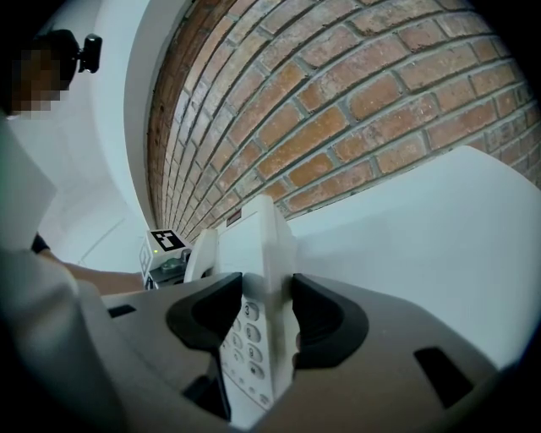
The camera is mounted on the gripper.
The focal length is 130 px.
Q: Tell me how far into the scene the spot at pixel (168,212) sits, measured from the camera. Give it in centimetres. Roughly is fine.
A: Looks like 91 centimetres.
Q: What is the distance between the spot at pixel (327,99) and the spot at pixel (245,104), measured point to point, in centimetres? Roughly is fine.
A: ~17 centimetres
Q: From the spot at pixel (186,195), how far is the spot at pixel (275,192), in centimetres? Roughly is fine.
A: Around 51 centimetres.
